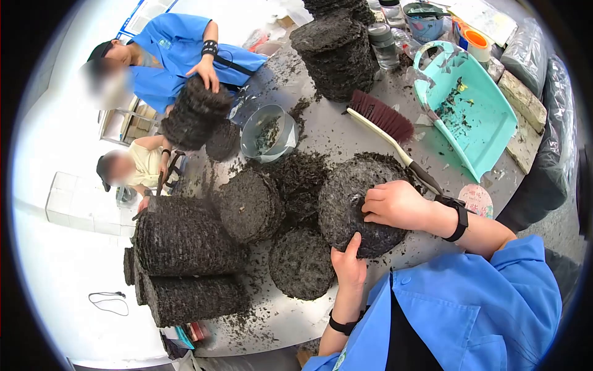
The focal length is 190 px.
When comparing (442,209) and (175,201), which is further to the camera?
(175,201)

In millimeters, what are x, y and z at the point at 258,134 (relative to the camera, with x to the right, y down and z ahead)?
(-179, -230, 734)

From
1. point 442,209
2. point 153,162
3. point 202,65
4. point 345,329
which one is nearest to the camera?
point 442,209

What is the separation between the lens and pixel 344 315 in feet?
1.033

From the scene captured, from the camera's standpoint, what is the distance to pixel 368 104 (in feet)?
1.542

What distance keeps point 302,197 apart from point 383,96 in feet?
1.330

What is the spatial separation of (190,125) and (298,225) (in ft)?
1.749

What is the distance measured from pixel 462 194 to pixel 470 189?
29 millimetres

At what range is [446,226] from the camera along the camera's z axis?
0.822 ft

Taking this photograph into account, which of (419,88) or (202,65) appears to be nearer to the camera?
(419,88)

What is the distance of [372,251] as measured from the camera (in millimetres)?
351

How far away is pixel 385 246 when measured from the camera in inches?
13.83

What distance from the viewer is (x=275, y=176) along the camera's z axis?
0.625 m

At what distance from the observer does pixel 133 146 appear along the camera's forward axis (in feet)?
2.823

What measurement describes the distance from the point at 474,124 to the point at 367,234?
0.426 metres

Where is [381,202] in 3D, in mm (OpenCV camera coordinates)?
(126, 17, 287)

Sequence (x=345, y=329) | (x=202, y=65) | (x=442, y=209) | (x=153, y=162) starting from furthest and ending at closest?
1. (x=153, y=162)
2. (x=202, y=65)
3. (x=345, y=329)
4. (x=442, y=209)

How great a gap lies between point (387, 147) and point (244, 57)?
0.853 metres

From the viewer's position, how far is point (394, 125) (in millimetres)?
427

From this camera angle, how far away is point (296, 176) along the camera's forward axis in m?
0.561

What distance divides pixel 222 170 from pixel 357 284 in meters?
0.772

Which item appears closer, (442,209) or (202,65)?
(442,209)

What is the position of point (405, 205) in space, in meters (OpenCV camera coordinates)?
(0.161, 0.022, 0.270)
